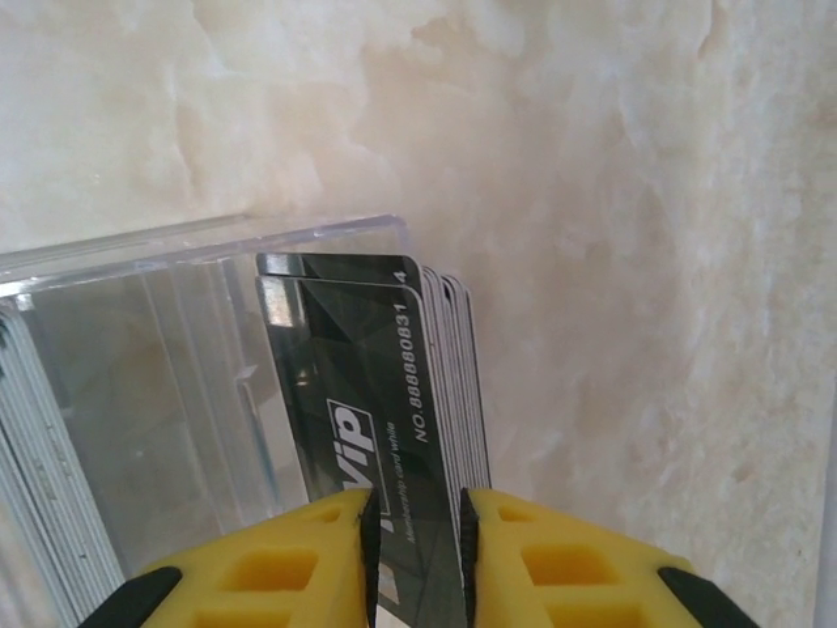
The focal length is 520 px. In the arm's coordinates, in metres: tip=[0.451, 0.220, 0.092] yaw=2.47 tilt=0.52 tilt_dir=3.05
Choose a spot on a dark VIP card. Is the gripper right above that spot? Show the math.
Dark VIP card: at (366, 393)
Where the gripper would land: (407, 498)
Error right in the image ~ -0.005 m
Error up in the image ~ 0.019 m
Image right, in the arm's axes = (cos(yaw), sin(yaw)) = (cos(2.47), sin(2.47)) = (-0.783, 0.622)
Image up, in the arm's axes = (-sin(yaw), cos(yaw)) = (-0.622, -0.783)
Move = error right * image right + error up * image up = -0.005 * (-0.783, 0.622) + 0.019 * (-0.622, -0.783) = (-0.008, -0.018) m
Target = tip + move = (0.451, 0.220) + (-0.008, -0.018) = (0.443, 0.202) m
Length of the move = sqrt((-0.008)**2 + (-0.018)**2) = 0.01970 m
Lined up (within 0.02 m)? 0.01970 < 0.02, so yes
